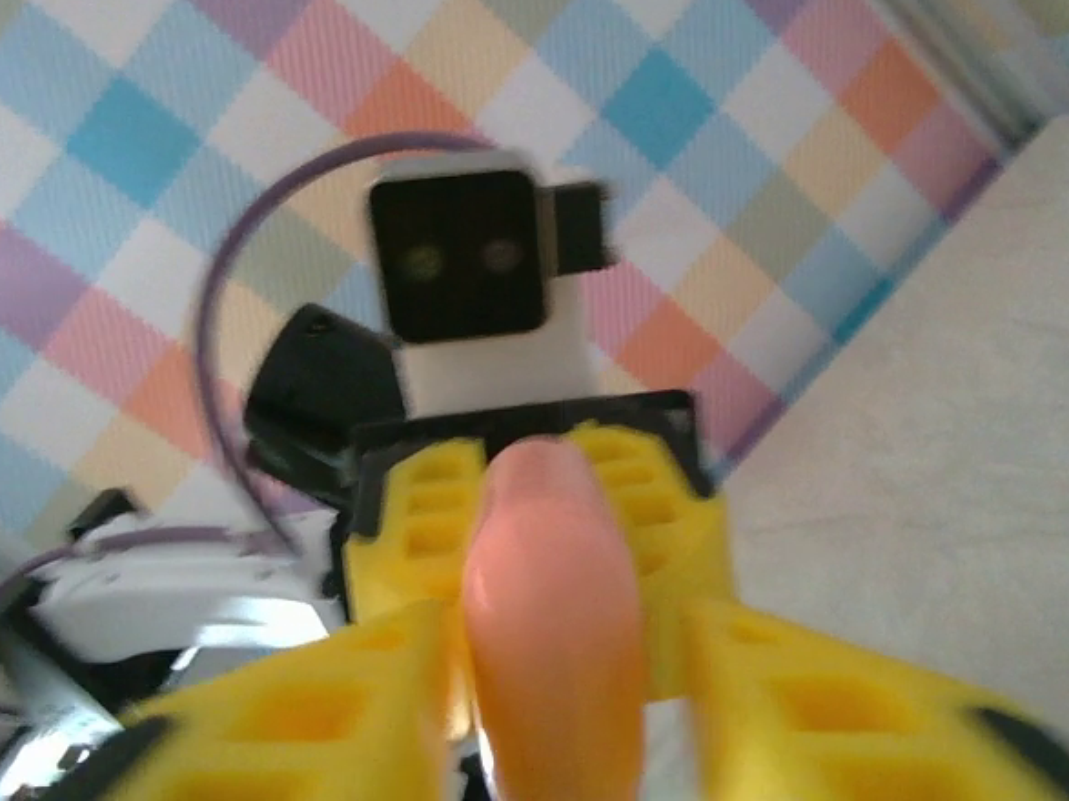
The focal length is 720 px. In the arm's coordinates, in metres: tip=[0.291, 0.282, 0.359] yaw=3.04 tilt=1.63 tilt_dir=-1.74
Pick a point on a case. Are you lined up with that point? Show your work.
Case: pixel (545, 601)
Going straight down, the gripper lands at: (565, 636)
Error right in the image: about 0.008 m (as if seen from straight overhead; perspective puts the point's pixel left of the landing spot)
Error up in the image: about -0.010 m (as if seen from straight overhead; perspective puts the point's pixel above the landing spot)
Image right, in the arm's axes = (cos(yaw), sin(yaw)) = (cos(3.04), sin(3.04)) = (-0.995, 0.101)
Image up, in the arm's axes = (-sin(yaw), cos(yaw)) = (-0.101, -0.995)
Move = error right * image right + error up * image up = 0.008 * (-0.995, 0.101) + (-0.010) * (-0.101, -0.995) = (-0.007, 0.011) m
New position = tip + move = (0.291, 0.282) + (-0.007, 0.011) = (0.284, 0.293) m
Length of the move = sqrt((-0.007)^2 + 0.011^2) = 0.013 m
Lined up (within 0.02 m)? 0.013 < 0.02, so yes
